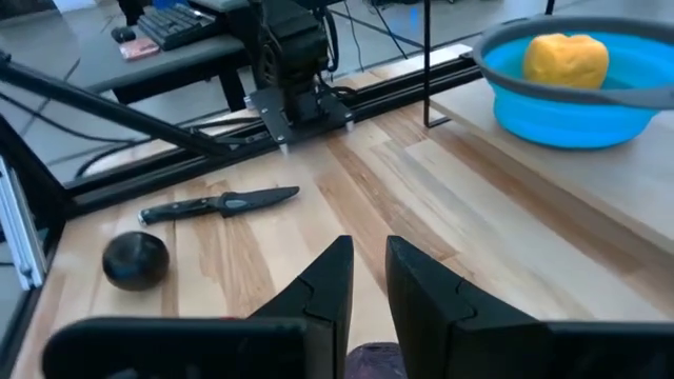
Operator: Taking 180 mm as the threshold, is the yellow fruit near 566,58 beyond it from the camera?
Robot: yes
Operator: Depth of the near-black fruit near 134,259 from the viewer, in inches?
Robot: Approximately 12.4 in.
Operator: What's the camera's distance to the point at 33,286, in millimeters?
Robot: Around 365 mm.
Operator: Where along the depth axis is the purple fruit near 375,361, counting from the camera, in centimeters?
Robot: It's about 20.6 cm away.
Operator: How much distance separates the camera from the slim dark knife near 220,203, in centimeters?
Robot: Close to 40.7 cm.
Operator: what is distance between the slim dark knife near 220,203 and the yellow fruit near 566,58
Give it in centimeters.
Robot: Estimated: 40.3 cm.
